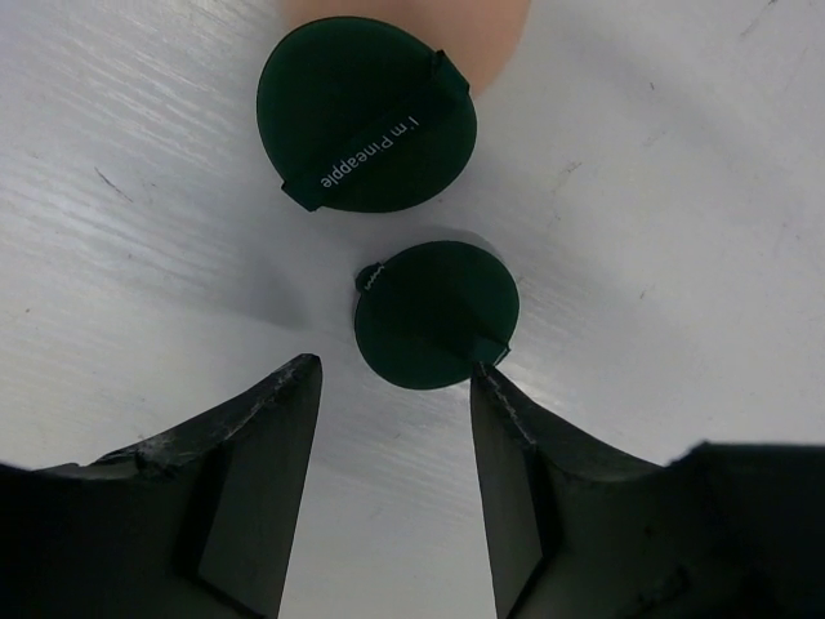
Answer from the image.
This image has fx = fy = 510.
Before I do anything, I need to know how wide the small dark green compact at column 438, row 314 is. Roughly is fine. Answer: 0.05 metres
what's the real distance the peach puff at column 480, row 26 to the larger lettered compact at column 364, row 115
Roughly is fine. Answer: 0.04 metres
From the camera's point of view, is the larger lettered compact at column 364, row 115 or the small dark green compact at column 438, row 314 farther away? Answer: The small dark green compact
